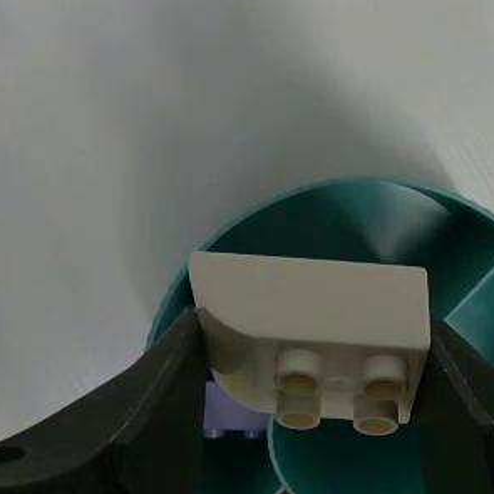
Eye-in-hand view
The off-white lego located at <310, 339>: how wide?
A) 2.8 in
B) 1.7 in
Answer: B
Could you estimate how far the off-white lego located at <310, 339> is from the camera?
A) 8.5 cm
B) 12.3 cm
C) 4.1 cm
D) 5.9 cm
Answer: B
